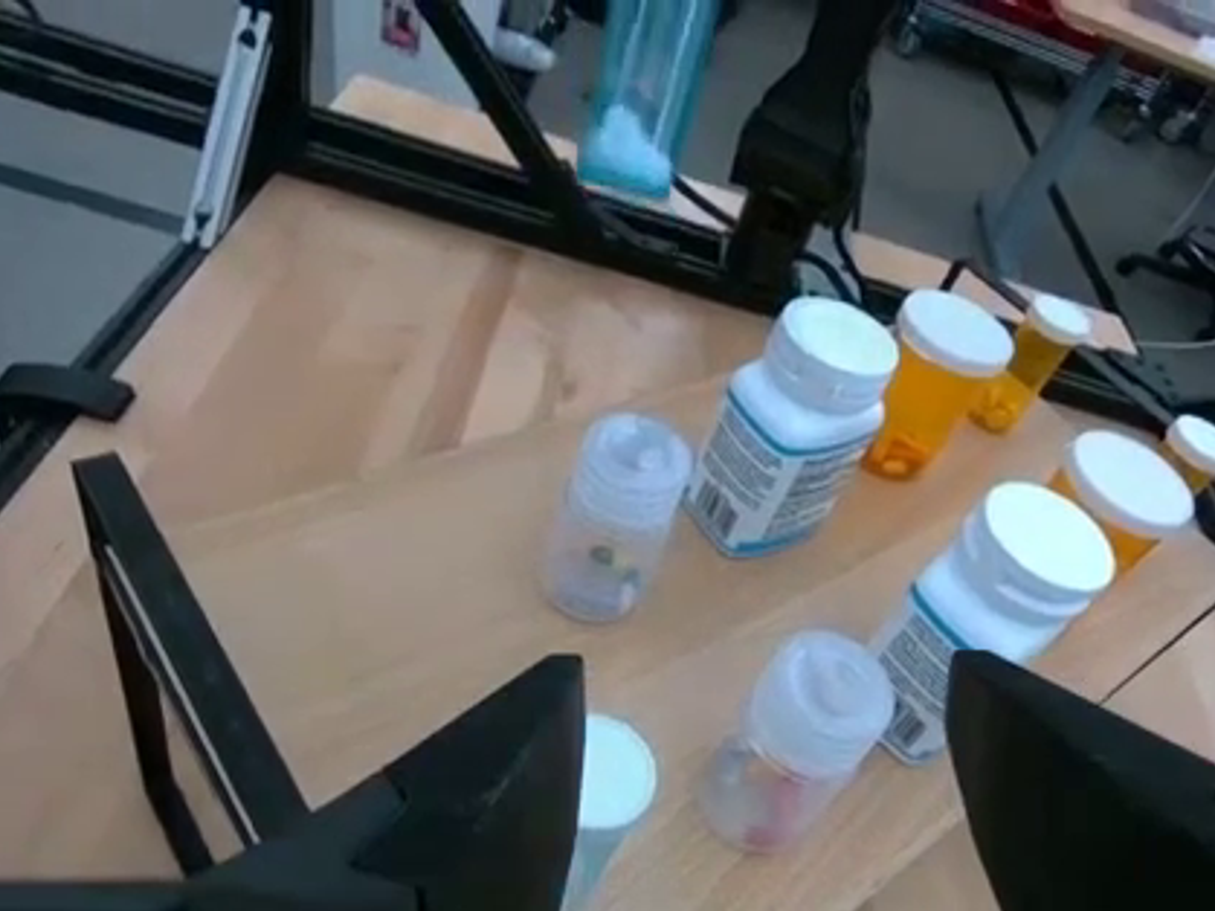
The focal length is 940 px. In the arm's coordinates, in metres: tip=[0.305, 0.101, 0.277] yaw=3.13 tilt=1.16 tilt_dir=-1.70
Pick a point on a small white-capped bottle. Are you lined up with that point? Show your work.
Small white-capped bottle: pixel (607, 538)
Spot straight below the gripper: below the image
Gap right in the image ≈ -0.003 m
Gap up in the image ≈ 0.117 m
Image right, in the arm's axes = (cos(yaw), sin(yaw)) = (cos(3.13), sin(3.13)) = (-1.000, 0.012)
Image up, in the arm's axes = (-sin(yaw), cos(yaw)) = (-0.012, -1.000)
Move = gap right × image right + gap up × image up = -0.003 × (-1.000, 0.012) + 0.117 × (-0.012, -1.000) = (0.002, -0.117) m
Target = tip + move = (0.305, 0.101) + (0.002, -0.117) = (0.307, -0.016) m
Distance to move = √(0.002² + (-0.117)²) = 0.117 m
Lined up (within 0.02 m)? 0.117 ≥ 0.02, so no
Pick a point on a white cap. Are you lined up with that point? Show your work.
White cap: pixel (949, 329)
Spot straight below the gripper: below the image
Gap right in the image ≈ 0.115 m
Gap up in the image ≈ 0.231 m
Image right, in the arm's axes = (cos(yaw), sin(yaw)) = (cos(3.13), sin(3.13)) = (-1.000, 0.012)
Image up, in the arm's axes = (-sin(yaw), cos(yaw)) = (-0.012, -1.000)
Move = gap right × image right + gap up × image up = 0.115 × (-1.000, 0.012) + 0.231 × (-0.012, -1.000) = (-0.118, -0.230) m
Target = tip + move = (0.305, 0.101) + (-0.118, -0.230) = (0.187, -0.129) m
Distance to move = √((-0.118)² + (-0.230)²) = 0.259 m
Lined up (within 0.02 m)? 0.259 ≥ 0.02, so no
